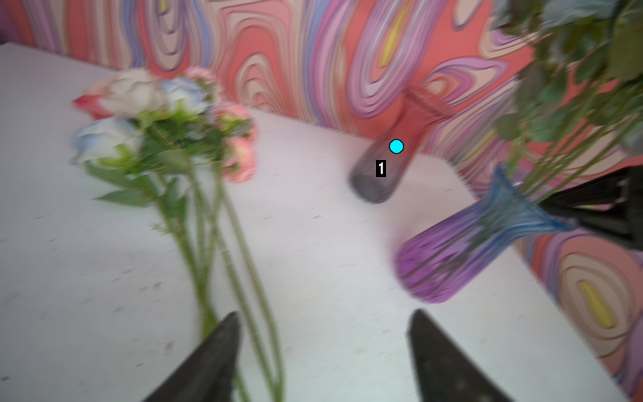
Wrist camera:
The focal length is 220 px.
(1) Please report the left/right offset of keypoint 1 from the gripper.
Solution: right: 5.5 in
